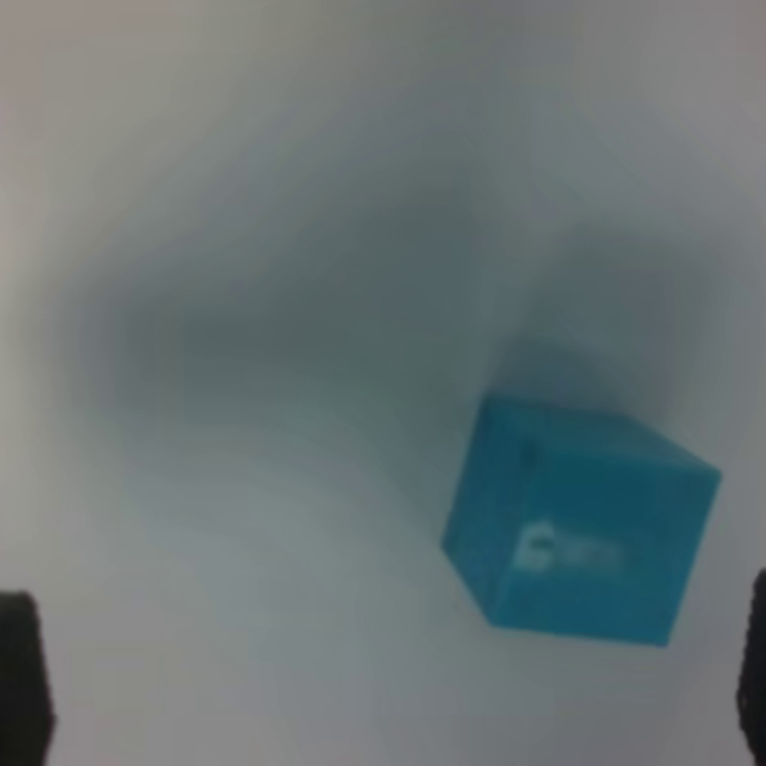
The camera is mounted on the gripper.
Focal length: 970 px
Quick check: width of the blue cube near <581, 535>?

5.3 cm

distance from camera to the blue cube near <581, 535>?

19.4 cm

